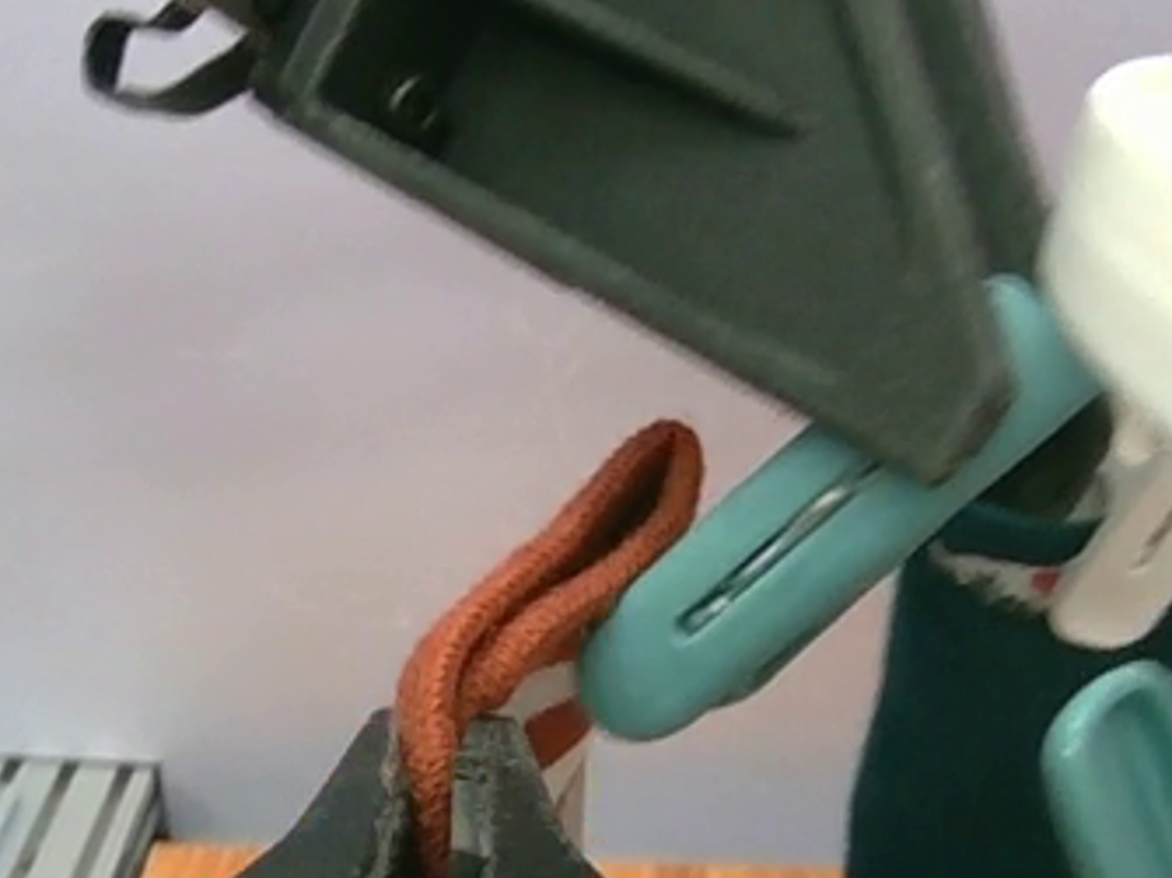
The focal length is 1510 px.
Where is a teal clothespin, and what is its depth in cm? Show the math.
Location: (816, 526)
Edges: (774, 459), (876, 578)
Apparent size = √((876 − 774)² + (578 − 459)²) = 157 px
Physical size ≈ 1.4 cm
Depth = focal length × physical size / apparent size = 1510 × 1.4 / 157 = 13.5 cm
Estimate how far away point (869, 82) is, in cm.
13.3
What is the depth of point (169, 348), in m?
0.651
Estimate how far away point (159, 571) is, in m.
0.713
